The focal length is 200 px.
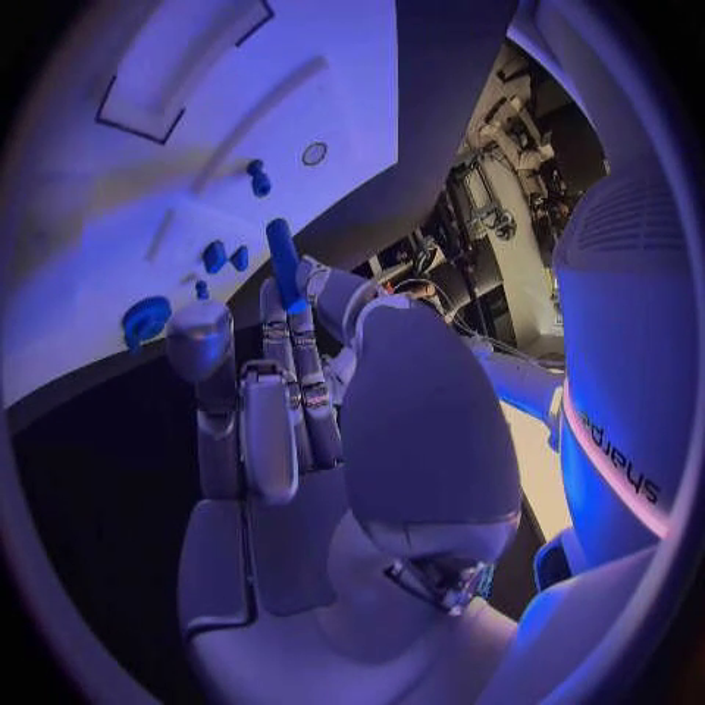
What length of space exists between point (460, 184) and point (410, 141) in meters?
1.411

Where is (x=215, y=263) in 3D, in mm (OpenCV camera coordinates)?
(-124, -66, 153)

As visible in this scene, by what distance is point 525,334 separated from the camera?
2112 mm

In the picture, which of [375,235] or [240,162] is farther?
[375,235]

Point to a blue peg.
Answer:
(284,262)

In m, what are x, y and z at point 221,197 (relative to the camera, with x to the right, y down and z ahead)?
(-0.099, -0.097, 0.118)

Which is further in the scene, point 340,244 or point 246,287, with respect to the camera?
point 340,244

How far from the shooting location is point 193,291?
7.89 inches

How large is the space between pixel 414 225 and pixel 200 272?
572 mm

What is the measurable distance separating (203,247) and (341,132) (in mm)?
152

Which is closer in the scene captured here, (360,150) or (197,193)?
(197,193)

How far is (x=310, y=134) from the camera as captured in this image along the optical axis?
0.370 ft

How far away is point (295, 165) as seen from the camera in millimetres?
134

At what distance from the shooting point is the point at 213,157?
0.280 feet

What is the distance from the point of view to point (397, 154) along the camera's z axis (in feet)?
0.631

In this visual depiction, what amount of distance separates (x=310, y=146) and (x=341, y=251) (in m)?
0.325

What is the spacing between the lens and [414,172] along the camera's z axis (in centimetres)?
25.0

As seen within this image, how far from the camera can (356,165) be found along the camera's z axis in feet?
0.590
